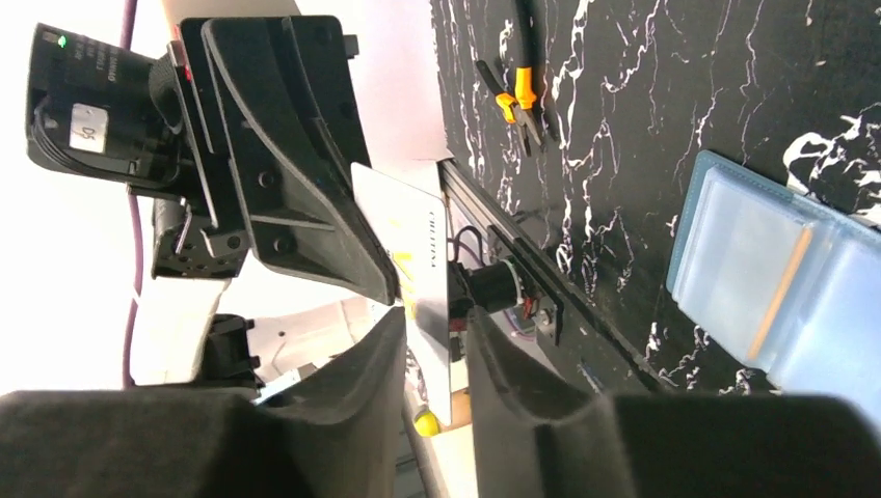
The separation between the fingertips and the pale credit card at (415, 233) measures 2.9 centimetres.
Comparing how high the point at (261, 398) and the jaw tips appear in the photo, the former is lower.
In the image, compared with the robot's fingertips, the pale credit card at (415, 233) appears higher.
